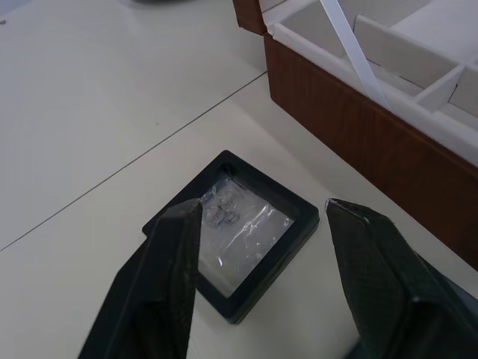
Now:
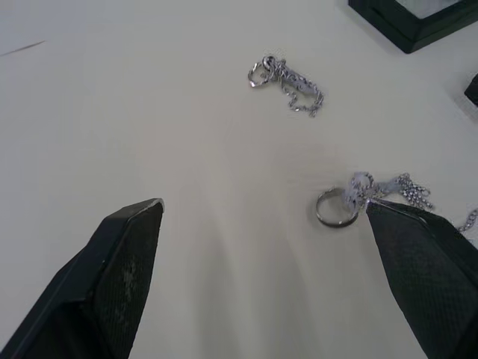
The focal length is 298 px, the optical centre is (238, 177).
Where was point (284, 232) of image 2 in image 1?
out of view
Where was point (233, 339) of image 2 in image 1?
out of view
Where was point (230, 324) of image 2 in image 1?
out of view
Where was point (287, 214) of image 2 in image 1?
out of view
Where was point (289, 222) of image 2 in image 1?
out of view
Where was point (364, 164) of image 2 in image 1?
out of view
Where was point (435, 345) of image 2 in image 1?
on the gripper
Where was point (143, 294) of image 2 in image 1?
on the gripper
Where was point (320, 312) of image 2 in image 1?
out of view
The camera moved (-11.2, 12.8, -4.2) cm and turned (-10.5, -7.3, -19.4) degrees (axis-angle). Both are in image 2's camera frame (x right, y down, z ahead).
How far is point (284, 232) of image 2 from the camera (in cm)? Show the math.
In image 1: out of view, so can't triangulate
Estimated depth ≈ 15.3 cm
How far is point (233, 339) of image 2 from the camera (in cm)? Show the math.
In image 1: out of view, so can't triangulate
Estimated depth ≈ 13.3 cm
